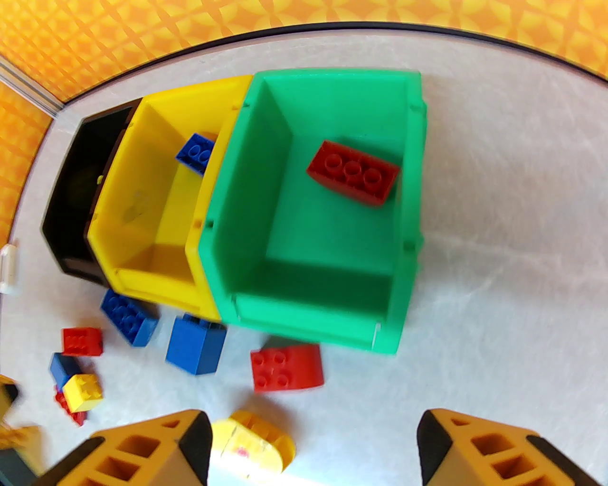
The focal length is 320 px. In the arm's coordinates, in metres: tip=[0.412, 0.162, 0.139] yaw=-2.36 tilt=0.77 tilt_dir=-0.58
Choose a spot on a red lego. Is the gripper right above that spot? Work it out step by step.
Red lego: at (347, 171)
Where the gripper would land: (348, 376)
Error right in the picture ≈ 0.007 m
Error up in the picture ≈ 0.145 m
Picture right, in the arm's axes = (cos(yaw), sin(yaw)) = (cos(-2.36), sin(-2.36)) = (-0.710, -0.704)
Picture up, in the arm's axes = (-sin(yaw), cos(yaw)) = (0.704, -0.710)
Move = error right × picture right + error up × picture up = 0.007 × (-0.710, -0.704) + 0.145 × (0.704, -0.710) = (0.097, -0.108) m
Goal = tip + move = (0.412, 0.162) + (0.097, -0.108) = (0.509, 0.054) m
Length of the move = √(0.097² + (-0.108)²) = 0.145 m
Lined up (within 0.02 m)? 0.145 ≥ 0.02, so no
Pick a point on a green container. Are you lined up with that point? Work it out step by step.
Green container: at (300, 260)
Where the gripper would land: (348, 376)
Error right in the picture ≈ -0.034 m
Error up in the picture ≈ 0.087 m
Picture right, in the arm's axes = (cos(yaw), sin(yaw)) = (cos(-2.36), sin(-2.36)) = (-0.710, -0.704)
Picture up, in the arm's axes = (-sin(yaw), cos(yaw)) = (0.704, -0.710)
Move = error right × picture right + error up × picture up = -0.034 × (-0.710, -0.704) + 0.087 × (0.704, -0.710) = (0.085, -0.038) m
Goal = tip + move = (0.412, 0.162) + (0.085, -0.038) = (0.497, 0.124) m
Length of the move = √(0.085² + (-0.038)²) = 0.093 m
Lined up (within 0.02 m)? 0.093 ≥ 0.02, so no
